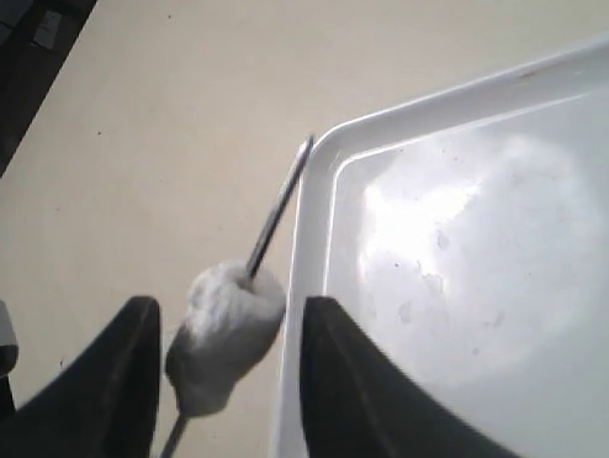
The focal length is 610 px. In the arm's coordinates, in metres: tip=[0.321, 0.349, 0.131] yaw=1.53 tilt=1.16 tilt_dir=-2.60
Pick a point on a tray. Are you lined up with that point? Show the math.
Tray: at (465, 219)
Where the gripper would land, going straight down: (232, 340)
Error right in the image ≈ -0.024 m (as if seen from straight overhead; perspective puts the point's pixel right of the landing spot)
Error up in the image ≈ 0.083 m
Image right, in the arm's axes = (cos(yaw), sin(yaw)) = (cos(1.53), sin(1.53)) = (0.041, 0.999)
Image up, in the arm's axes = (-sin(yaw), cos(yaw)) = (-0.999, 0.041)
Move = error right · image right + error up · image up = -0.024 · (0.041, 0.999) + 0.083 · (-0.999, 0.041) = (-0.084, -0.021) m
Target = tip + move = (0.321, 0.349) + (-0.084, -0.021) = (0.237, 0.328) m
Length of the move = √((-0.084)² + (-0.021)²) = 0.087 m
Lined up (within 0.02 m)? 0.087 ≥ 0.02, so no
